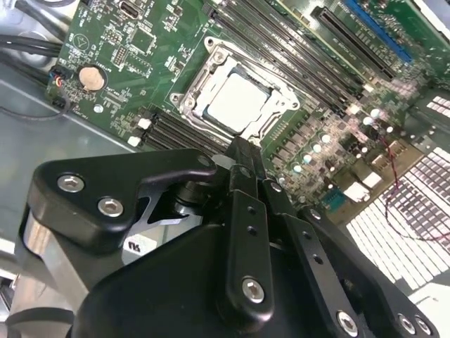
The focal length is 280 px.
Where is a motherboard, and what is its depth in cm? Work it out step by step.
Position in the image: (316, 80)
Edges: (73, 105), (413, 105)
Span in the image = 413 − 73 = 340 px
Real span ≈ 32.0 cm
Depth = focal length × real span ÷ span in the image = 280 × 32.0 ÷ 340 = 26.4 cm
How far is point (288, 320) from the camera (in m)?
0.07
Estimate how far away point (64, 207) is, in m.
0.07
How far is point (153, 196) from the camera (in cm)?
9.4
